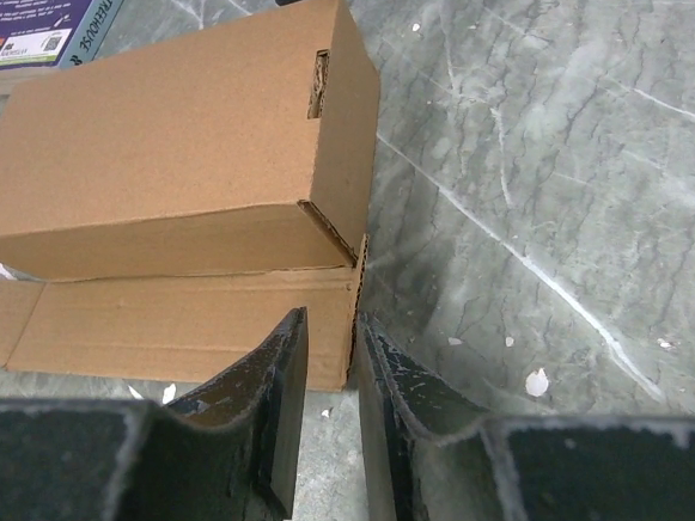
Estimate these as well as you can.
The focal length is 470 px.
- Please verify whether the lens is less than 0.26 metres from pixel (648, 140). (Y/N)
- Y
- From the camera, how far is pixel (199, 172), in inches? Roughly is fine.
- 6 inches
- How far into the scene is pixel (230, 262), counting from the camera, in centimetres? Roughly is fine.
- 17 centimetres
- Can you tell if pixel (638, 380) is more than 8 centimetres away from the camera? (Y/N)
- Y
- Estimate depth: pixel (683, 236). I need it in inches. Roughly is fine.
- 6 inches
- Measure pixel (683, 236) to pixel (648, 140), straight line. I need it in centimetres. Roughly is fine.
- 4 centimetres
